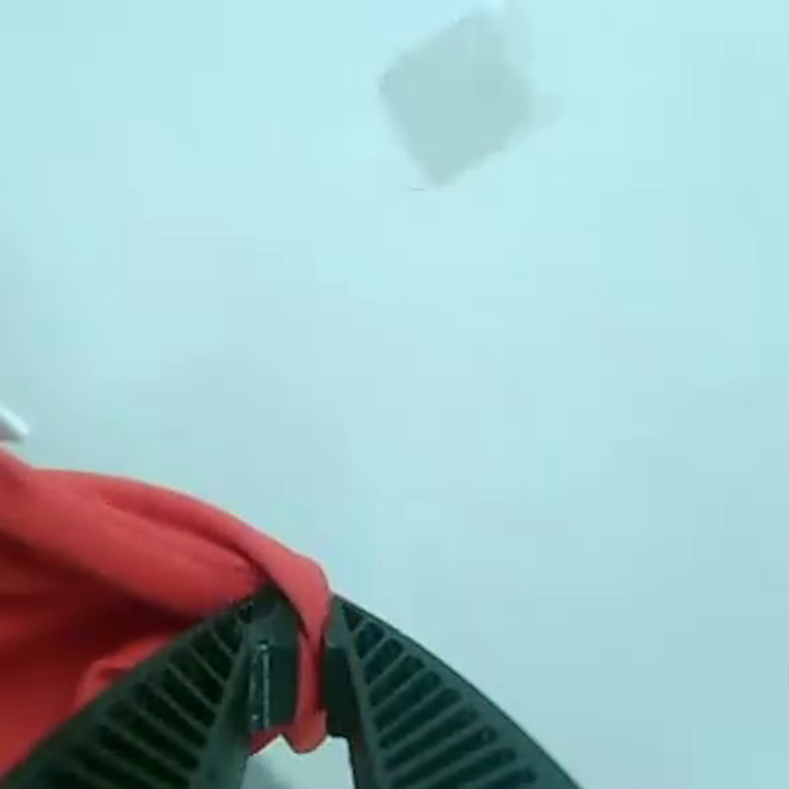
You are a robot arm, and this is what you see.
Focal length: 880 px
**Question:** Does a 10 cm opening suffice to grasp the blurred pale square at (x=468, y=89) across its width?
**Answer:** yes

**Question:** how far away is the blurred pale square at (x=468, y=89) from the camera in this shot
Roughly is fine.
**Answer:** 42 cm

